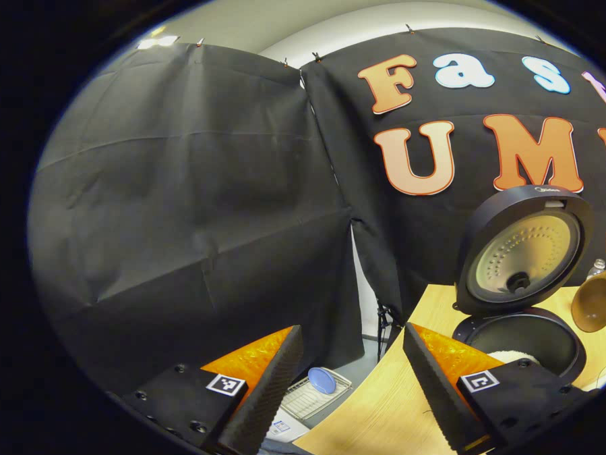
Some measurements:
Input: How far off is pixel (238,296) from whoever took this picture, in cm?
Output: 58.3 cm
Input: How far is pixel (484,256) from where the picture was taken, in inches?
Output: 8.2 in
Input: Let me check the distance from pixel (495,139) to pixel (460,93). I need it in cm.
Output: 23.8 cm
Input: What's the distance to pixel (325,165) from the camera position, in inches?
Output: 38.4 in
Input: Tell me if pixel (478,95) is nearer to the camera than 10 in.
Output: no
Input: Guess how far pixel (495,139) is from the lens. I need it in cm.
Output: 43.2 cm
